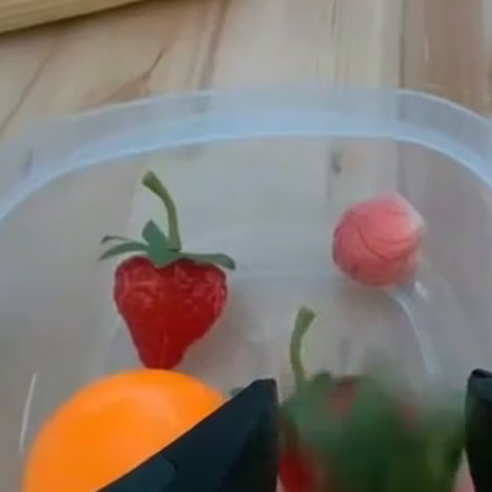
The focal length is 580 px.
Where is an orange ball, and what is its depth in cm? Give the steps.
Location: (135, 410)
Endpoints: (24, 486), (184, 375)
Apparent span = sqrt((184 - 24)**2 + (486 - 375)**2) = 195 px
True span ~ 4.0 cm
Depth = focal length * true span / apparent span = 580 * 4.0 / 195 = 11.9 cm
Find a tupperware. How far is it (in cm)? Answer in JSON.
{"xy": [265, 158], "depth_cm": 21.9}
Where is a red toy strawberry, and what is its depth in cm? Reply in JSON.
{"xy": [170, 285], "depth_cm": 15.7}
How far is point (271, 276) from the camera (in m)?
0.20
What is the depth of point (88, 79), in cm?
24.2
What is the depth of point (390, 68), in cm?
23.8
